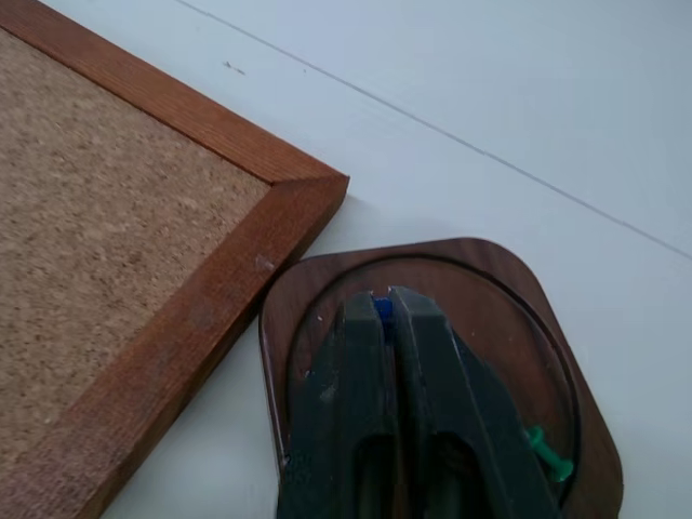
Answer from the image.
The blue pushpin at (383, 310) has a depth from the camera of 8.9 cm.
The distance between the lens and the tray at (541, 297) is 13.6 cm.
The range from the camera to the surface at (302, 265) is 12.6 cm.
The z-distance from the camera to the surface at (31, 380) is 10.0 cm.
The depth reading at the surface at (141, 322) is 11.1 cm.
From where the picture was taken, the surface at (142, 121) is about 14.4 cm away.
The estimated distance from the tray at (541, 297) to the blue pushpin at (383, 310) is 7.2 cm.
